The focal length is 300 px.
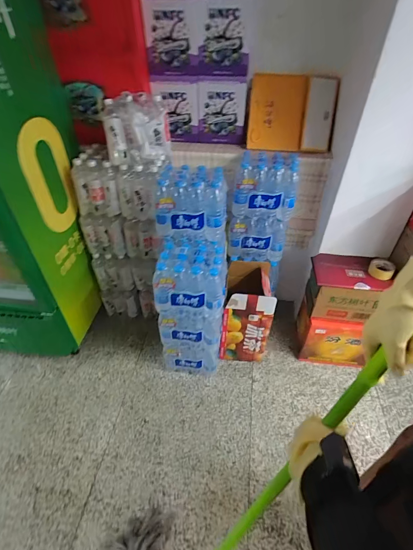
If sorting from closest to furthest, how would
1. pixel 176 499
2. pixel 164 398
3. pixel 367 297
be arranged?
pixel 176 499
pixel 367 297
pixel 164 398

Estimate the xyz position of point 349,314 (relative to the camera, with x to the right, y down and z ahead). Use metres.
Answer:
(0.625, 0.171, 1.303)

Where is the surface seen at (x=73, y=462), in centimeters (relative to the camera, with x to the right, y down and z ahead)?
(-52.4, 74.4, 117.9)

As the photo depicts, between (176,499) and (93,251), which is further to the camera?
(93,251)

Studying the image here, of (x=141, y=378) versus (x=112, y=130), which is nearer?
(x=112, y=130)

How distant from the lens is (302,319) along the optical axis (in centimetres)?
155.3

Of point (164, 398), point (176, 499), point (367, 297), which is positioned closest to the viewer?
point (176, 499)

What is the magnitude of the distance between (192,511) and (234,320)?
71.5cm

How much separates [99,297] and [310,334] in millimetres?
1123

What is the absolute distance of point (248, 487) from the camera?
1.128 metres

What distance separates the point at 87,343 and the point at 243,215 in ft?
3.506

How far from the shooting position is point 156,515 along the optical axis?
1.056m

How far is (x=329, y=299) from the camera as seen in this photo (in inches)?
49.69

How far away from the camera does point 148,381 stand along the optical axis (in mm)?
1443

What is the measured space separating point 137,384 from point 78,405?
0.271 meters

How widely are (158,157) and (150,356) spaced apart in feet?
3.203

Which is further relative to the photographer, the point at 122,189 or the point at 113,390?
the point at 113,390

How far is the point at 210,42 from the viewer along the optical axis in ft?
4.074

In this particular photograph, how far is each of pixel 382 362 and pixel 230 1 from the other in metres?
1.400

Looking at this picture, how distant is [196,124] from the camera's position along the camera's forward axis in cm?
143.7

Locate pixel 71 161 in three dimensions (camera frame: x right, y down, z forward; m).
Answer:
(-0.553, -0.465, 1.221)

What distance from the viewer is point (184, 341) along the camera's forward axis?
4.144ft

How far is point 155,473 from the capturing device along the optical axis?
115.4cm
